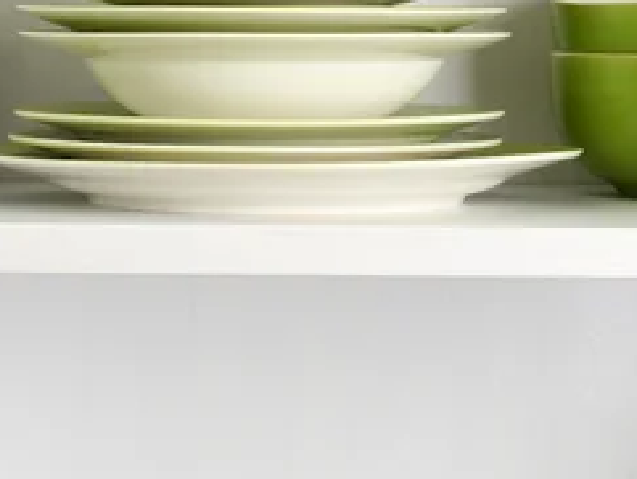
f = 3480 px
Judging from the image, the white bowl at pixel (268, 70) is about 0.21 m long.
